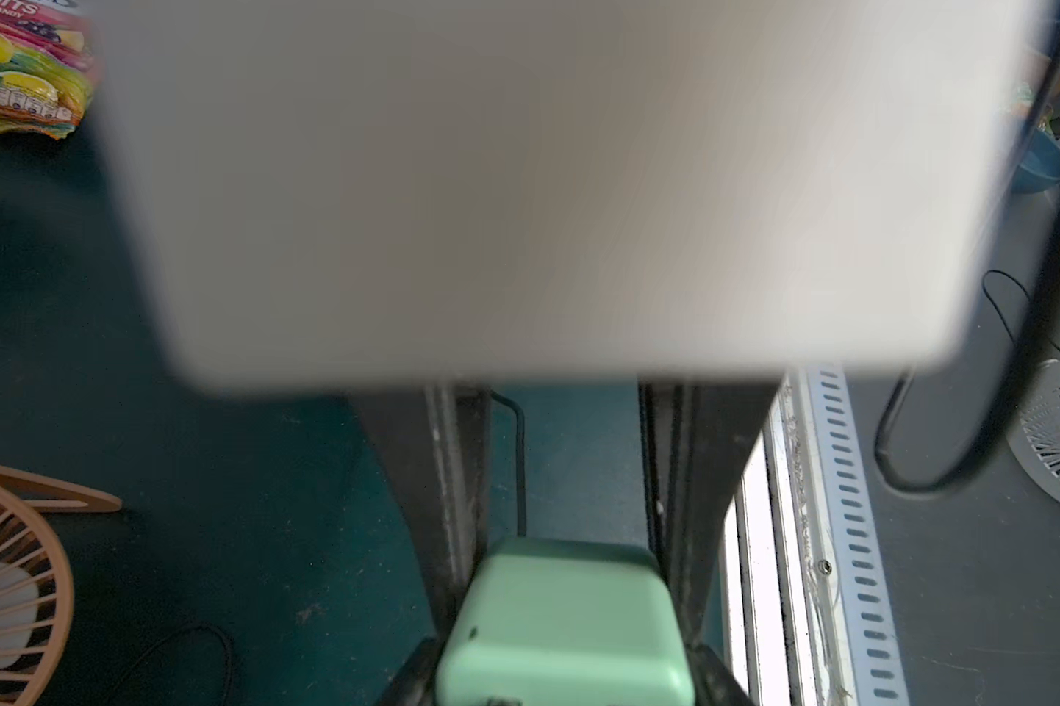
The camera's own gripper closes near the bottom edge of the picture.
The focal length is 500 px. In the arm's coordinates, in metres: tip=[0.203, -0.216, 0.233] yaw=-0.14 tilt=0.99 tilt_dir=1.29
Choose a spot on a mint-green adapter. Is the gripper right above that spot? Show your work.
Mint-green adapter: pixel (563, 643)
Going straight down, the gripper lands at: (489, 679)
Gap right in the picture ≈ -0.006 m (as if seen from straight overhead; perspective puts the point's pixel right of the landing spot)
Gap up in the picture ≈ 0.003 m
Picture right, in the arm's axes = (cos(yaw), sin(yaw)) = (cos(-0.14), sin(-0.14)) = (0.990, -0.140)
Picture up, in the arm's axes = (-sin(yaw), cos(yaw)) = (0.140, 0.990)
Move = gap right × picture right + gap up × picture up = -0.006 × (0.990, -0.140) + 0.003 × (0.140, 0.990) = (-0.006, 0.004) m
Target = tip + move = (0.203, -0.216) + (-0.006, 0.004) = (0.197, -0.212) m
Distance to move = √((-0.006)² + 0.004²) = 0.007 m
Lined up (within 0.02 m)? 0.007 < 0.02, so yes
